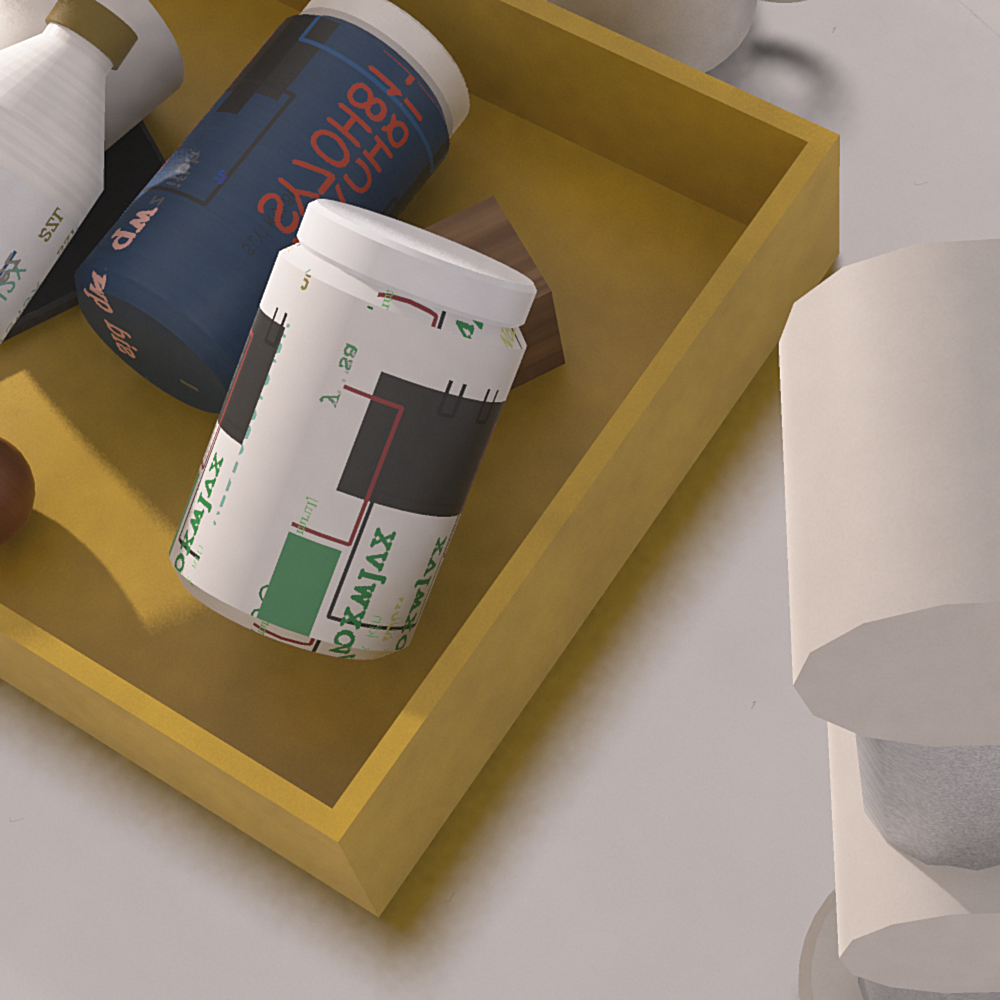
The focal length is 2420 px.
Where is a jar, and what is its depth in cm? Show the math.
Position in the image: (255, 180)
Edge pixels: (133, 368), (419, 24)
Span in the image = sqrt((419 - 133)^2 + (368 - 24)^2) = 447 px
Actual span ≈ 16.3 cm
Depth = focal length * actual span / span in the image = 2420 * 16.3 / 447 = 88.2 cm
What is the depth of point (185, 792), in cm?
82.7
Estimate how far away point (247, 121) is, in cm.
85.9
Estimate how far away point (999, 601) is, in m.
0.409
